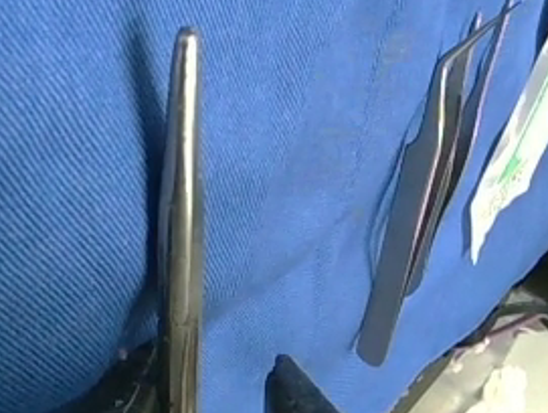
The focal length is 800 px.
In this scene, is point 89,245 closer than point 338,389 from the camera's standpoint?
Yes

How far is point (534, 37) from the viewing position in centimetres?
24.2

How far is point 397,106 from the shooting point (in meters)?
0.17

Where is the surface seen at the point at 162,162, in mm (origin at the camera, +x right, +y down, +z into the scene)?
(-15, -6, 105)

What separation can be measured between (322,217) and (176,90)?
80 mm

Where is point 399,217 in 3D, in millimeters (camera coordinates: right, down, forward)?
(33, 3, 213)

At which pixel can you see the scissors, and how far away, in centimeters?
(180, 177), 10.2 centimeters

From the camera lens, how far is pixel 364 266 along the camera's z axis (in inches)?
8.59

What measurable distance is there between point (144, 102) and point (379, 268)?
141 millimetres

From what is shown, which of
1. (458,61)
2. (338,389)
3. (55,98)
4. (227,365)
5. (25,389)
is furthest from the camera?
(338,389)

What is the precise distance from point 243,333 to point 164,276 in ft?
0.18

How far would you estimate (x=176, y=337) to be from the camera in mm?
120

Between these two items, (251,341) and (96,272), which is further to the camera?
(251,341)

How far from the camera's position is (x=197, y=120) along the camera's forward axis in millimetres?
99

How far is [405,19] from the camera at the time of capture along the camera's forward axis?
0.499ft

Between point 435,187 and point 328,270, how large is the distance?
39mm

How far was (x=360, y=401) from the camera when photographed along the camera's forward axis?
0.969 ft

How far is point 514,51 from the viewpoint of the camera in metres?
0.23
